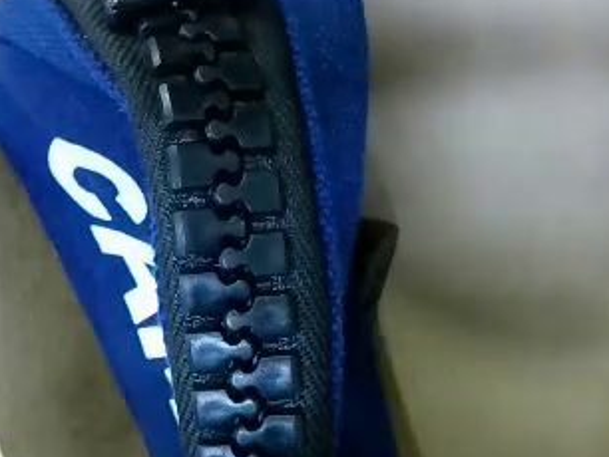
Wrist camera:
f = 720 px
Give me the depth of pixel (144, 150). The camera's distance to pixel (144, 150) comes out to 3.5 inches.
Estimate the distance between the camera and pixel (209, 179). The camera sees pixel (209, 179) at a depth of 3.4 inches.
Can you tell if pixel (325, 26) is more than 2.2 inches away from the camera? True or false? True.
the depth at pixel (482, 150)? The range from the camera to pixel (482, 150) is 7.8 inches.
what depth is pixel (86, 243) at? Pixel (86, 243) is at a depth of 4.5 inches.
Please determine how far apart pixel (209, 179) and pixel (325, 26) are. The Euclidean distance from pixel (209, 179) to pixel (325, 26) measures 1.2 inches.
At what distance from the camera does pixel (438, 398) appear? Along the camera's viewing axis, pixel (438, 398) is 8.6 inches out.
